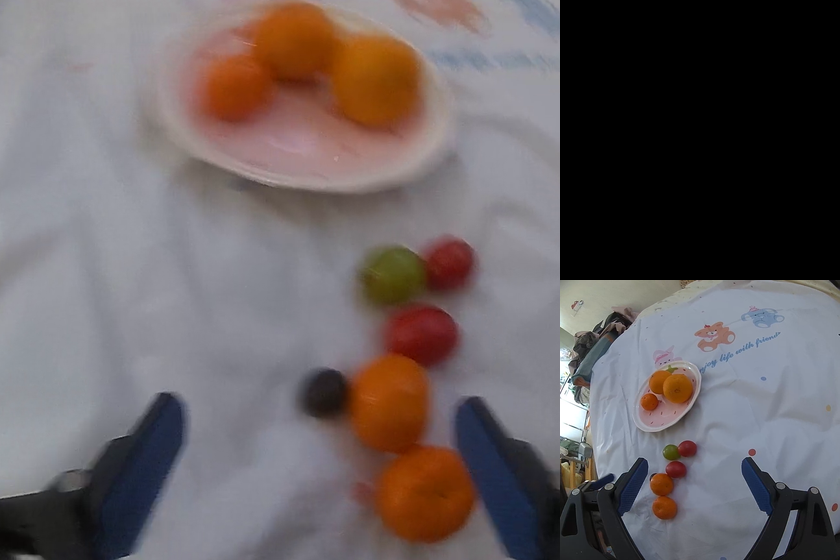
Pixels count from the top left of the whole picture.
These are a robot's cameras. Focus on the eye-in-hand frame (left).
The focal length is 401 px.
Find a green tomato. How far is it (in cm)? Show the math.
Position in the image: (391, 275)
Edges: (357, 276), (426, 276)
Apparent size = 426 - 357 = 69 px
Actual size: about 3.6 cm
Depth = focal length * actual size / apparent size = 401 * 3.6 / 69 = 20.9 cm
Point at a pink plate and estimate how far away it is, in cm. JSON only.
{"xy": [304, 150], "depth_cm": 23.5}
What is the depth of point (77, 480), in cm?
6.8
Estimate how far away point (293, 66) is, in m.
0.23
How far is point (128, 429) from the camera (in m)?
0.15
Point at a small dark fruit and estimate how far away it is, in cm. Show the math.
Position in the image: (324, 391)
Edges: (318, 418), (329, 368)
Apparent size = sqrt((329 - 318)^2 + (418 - 368)^2) = 51 px
Actual size: about 2.3 cm
Depth = focal length * actual size / apparent size = 401 * 2.3 / 51 = 18.1 cm
